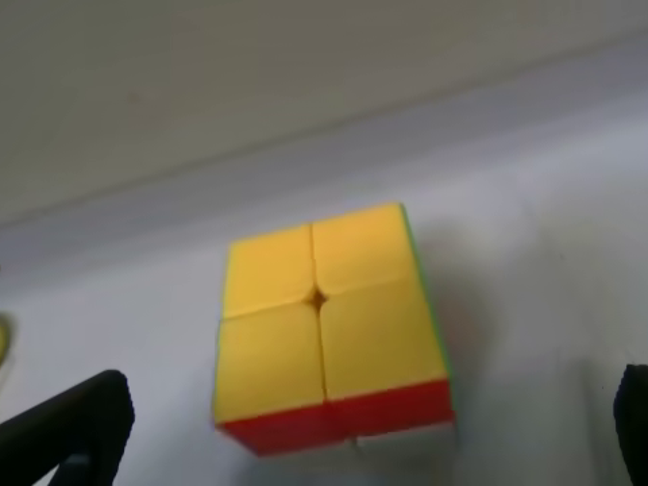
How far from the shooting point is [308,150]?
0.233 metres

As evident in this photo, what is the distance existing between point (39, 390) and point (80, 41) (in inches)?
5.59

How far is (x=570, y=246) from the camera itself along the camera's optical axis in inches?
6.13

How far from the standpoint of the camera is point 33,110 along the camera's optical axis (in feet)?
0.670

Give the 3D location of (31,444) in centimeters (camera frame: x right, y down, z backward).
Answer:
(-4.3, 3.0, -6.6)

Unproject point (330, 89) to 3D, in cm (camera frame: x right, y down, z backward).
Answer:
(0.3, -7.4, -21.5)

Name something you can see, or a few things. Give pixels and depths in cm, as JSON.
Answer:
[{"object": "yellow-topped puzzle cube", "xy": [328, 328], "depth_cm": 11.0}]

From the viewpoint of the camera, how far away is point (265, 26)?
191 millimetres

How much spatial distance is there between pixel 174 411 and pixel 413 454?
83mm

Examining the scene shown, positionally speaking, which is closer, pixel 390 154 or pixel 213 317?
pixel 213 317

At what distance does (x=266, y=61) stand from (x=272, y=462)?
0.537 feet

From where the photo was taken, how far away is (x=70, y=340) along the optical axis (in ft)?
0.624

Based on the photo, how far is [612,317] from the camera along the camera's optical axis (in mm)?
135

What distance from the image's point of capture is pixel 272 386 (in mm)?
103

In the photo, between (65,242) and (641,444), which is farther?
(65,242)

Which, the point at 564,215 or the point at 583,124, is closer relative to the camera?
the point at 564,215

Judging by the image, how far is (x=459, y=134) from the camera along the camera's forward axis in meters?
0.212

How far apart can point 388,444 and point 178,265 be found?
0.404 feet
